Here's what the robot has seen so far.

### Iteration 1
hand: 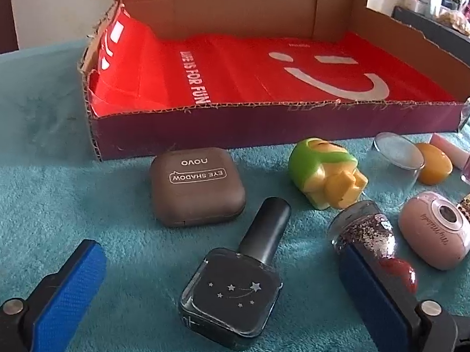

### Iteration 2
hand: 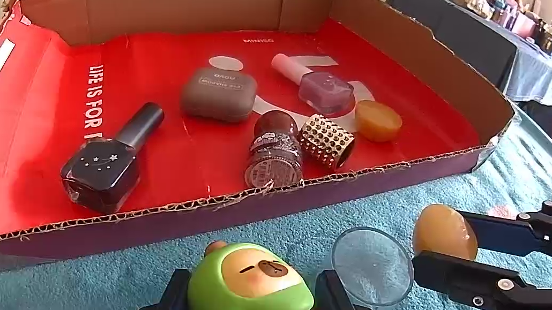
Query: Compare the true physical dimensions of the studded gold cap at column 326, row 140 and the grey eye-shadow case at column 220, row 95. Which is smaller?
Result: The studded gold cap.
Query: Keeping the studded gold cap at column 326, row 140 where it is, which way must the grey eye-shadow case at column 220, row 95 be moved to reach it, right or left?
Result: Right.
